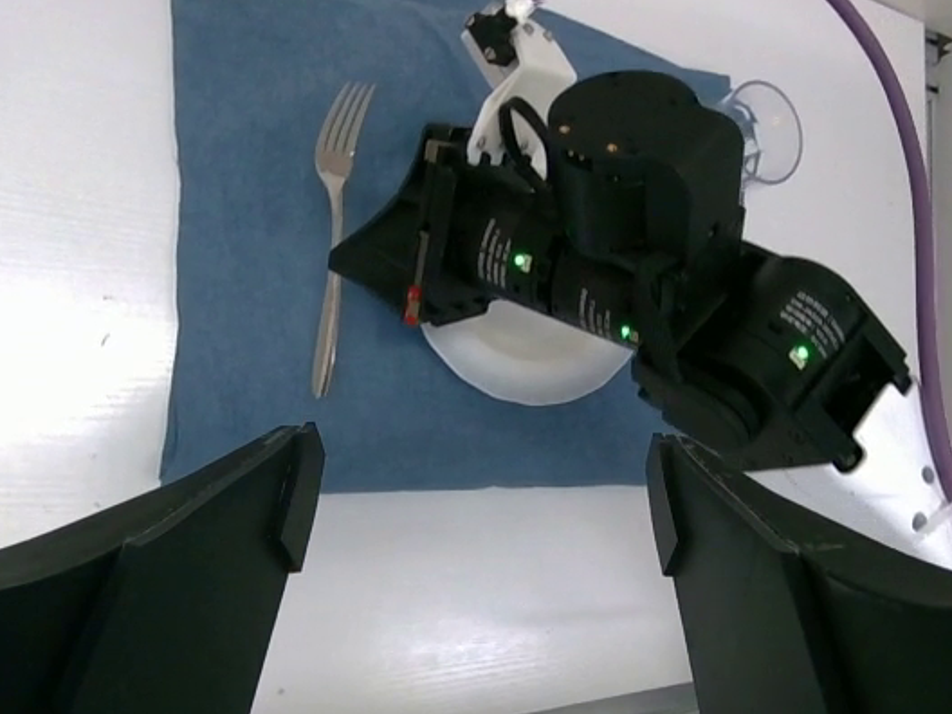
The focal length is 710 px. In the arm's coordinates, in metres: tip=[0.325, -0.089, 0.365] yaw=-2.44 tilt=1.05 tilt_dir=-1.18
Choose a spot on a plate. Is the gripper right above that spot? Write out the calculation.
Plate: pixel (518, 356)
Where the gripper would land: (247, 434)
Offset right in the picture ≈ 0.185 m
Offset up in the picture ≈ 0.059 m
Picture right, in the arm's axes = (cos(yaw), sin(yaw)) = (cos(-2.44), sin(-2.44)) = (-0.764, -0.645)
Picture up, in the arm's axes = (-sin(yaw), cos(yaw)) = (0.645, -0.764)
Move = offset right × picture right + offset up × picture up = 0.185 × (-0.764, -0.645) + 0.059 × (0.645, -0.764) = (-0.103, -0.164) m
Target = tip + move = (0.325, -0.089) + (-0.103, -0.164) = (0.222, -0.253) m
Length of the move = √((-0.103)² + (-0.164)²) = 0.194 m
Lined up (within 0.02 m)? 0.194 ≥ 0.02, so no
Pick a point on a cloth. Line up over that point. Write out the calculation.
Cloth: pixel (265, 53)
Where the gripper would land: (247, 434)
Offset right in the picture ≈ -0.001 m
Offset up in the picture ≈ 0.252 m
Picture right, in the arm's axes = (cos(yaw), sin(yaw)) = (cos(-2.44), sin(-2.44)) = (-0.764, -0.645)
Picture up, in the arm's axes = (-sin(yaw), cos(yaw)) = (0.645, -0.764)
Move = offset right × picture right + offset up × picture up = -0.001 × (-0.764, -0.645) + 0.252 × (0.645, -0.764) = (0.163, -0.192) m
Target = tip + move = (0.325, -0.089) + (0.163, -0.192) = (0.488, -0.281) m
Length of the move = √(0.163² + (-0.192)²) = 0.252 m
Lined up to begin with (within 0.02 m)? 0.252 ≥ 0.02, so no
